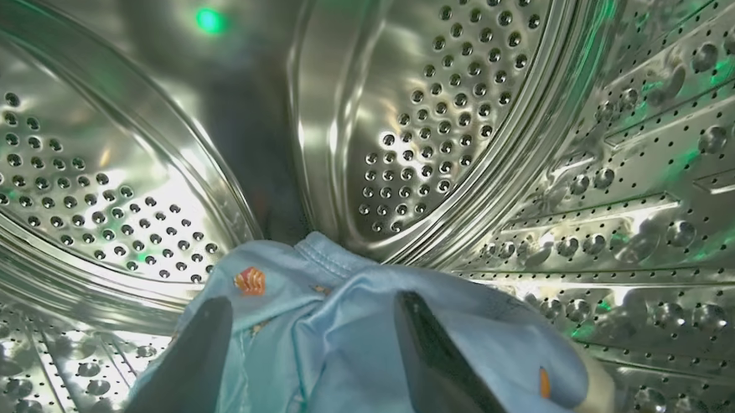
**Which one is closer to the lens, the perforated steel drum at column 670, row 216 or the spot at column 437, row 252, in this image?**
The perforated steel drum at column 670, row 216 sits closer.

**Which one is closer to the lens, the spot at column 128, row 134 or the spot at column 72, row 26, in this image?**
The spot at column 72, row 26 sits closer.

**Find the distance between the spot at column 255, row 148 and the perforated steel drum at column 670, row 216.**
About 0.258 m.

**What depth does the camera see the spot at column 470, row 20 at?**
Its depth is about 0.292 m.

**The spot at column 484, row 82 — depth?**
Close to 0.317 m.

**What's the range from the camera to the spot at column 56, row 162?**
That's 0.288 m.

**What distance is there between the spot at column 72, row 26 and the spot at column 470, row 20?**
Approximately 0.261 m.

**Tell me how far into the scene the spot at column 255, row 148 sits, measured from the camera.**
0.304 m or so.

